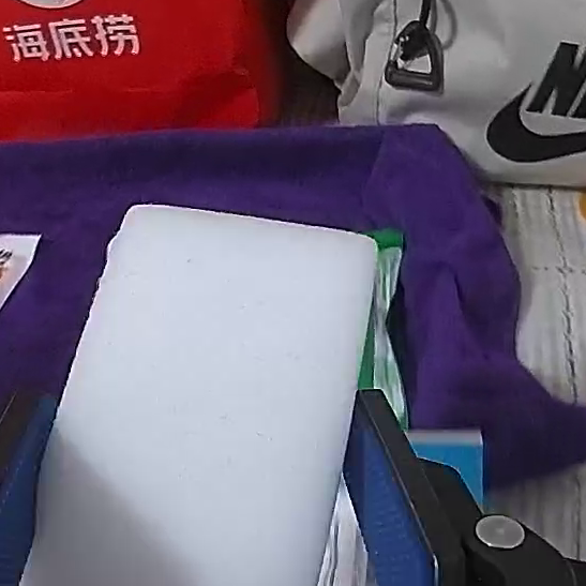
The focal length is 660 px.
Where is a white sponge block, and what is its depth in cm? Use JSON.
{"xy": [189, 480], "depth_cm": 10.3}
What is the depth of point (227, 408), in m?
0.106
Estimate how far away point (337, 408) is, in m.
0.105
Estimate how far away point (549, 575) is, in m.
0.065
